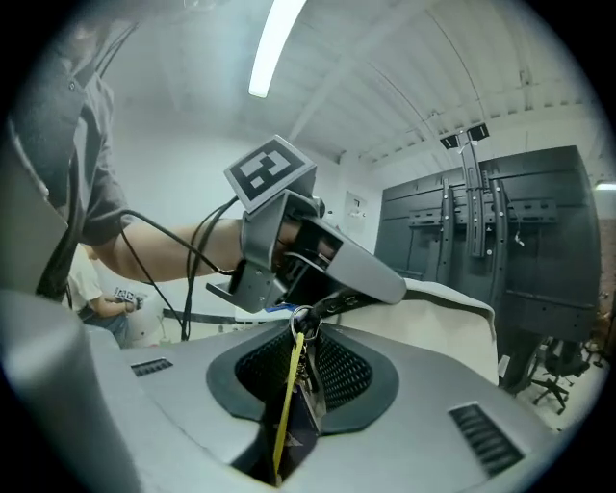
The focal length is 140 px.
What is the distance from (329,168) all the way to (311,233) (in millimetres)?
2558

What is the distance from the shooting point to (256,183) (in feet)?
0.34

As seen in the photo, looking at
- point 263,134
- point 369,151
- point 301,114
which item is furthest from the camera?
point 369,151

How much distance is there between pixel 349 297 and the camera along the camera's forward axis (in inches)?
4.62

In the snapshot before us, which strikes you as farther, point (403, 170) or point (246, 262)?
point (403, 170)

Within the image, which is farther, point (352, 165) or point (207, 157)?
point (352, 165)

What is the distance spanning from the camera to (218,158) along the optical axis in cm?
156.9

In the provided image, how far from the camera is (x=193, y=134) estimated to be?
1.39 meters

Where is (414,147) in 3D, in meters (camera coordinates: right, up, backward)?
(1.627, 1.502, -1.707)

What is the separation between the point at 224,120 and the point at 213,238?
253.2 cm

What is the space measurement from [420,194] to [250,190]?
38.80 inches

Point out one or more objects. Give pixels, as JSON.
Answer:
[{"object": "yellow tag", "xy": [286, 400]}]

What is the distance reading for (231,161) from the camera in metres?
1.65

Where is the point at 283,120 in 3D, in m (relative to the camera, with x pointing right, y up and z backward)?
(-0.385, 1.861, -1.775)

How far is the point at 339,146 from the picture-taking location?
7.303 ft

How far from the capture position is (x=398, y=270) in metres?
0.79

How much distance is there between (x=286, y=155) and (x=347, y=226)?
2311mm

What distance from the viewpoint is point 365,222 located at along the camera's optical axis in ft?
8.13
